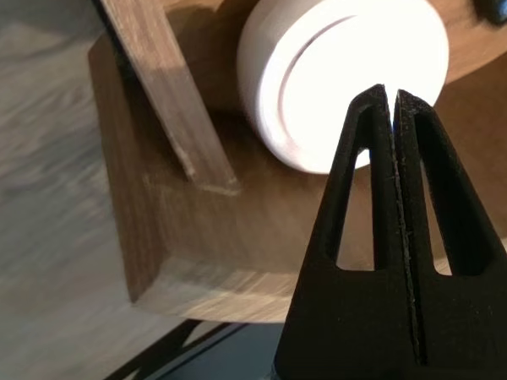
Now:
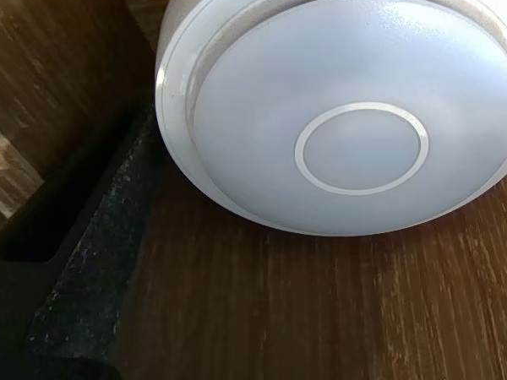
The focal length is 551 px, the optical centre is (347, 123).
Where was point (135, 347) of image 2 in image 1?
[278, 230]
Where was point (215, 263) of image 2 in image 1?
[291, 194]
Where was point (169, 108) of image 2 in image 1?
[272, 94]
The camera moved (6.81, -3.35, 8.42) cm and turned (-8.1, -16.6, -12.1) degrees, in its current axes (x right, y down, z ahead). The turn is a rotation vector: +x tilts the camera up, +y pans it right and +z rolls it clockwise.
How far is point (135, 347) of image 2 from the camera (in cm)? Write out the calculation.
In image 1: (278, 230)
Lens distortion: small
Without the rotation = (278, 230) rotated by (8.1, 16.6, 12.1) degrees = (425, 151)
Shift in x = 425 - 135 = 290 px
Pixels from centre = 425 - 347 = 78 px
Depth = (focal length * move right - pixels from centre * move ahead) / shift = (551 * 6.81 - 78 * 8.42) / 290 = (3752.31 - 656.76) / 290 = 3095.55 / 290 = 10.7 cm
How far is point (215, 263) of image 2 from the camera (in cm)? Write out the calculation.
In image 1: (291, 194)
Lens distortion: small
Without the rotation = (291, 194) rotated by (8.1, 16.6, 12.1) degrees = (445, 120)
Shift in x = 445 - 215 = 230 px
Pixels from centre = 445 - 347 = 98 px
Depth = (focal length * move right - pixels from centre * move ahead) / shift = (551 * 6.81 - 98 * 8.42) / 230 = (3752.31 - 825.16) / 230 = 2927.15 / 230 = 12.7 cm
